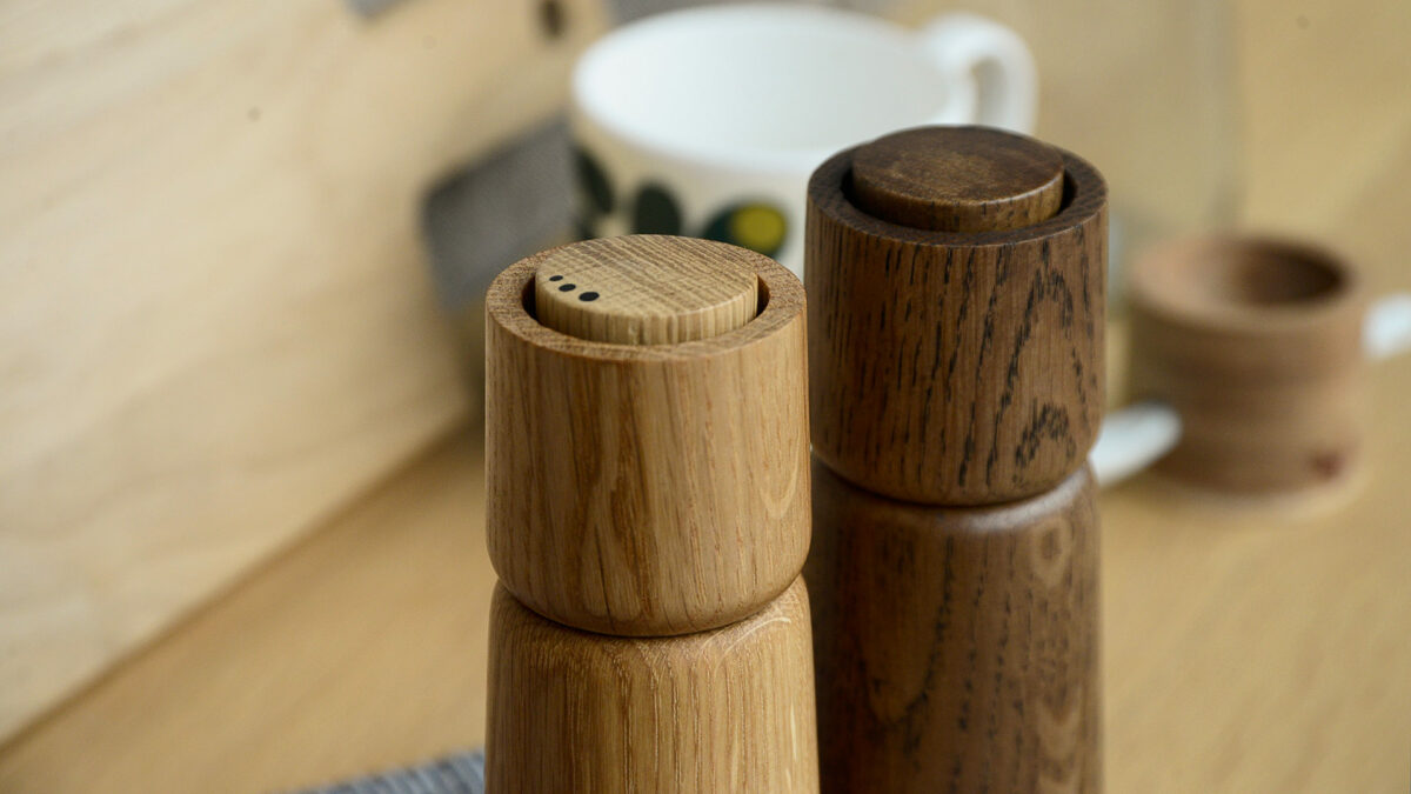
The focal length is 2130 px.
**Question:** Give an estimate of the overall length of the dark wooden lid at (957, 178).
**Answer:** Around 1.5 in

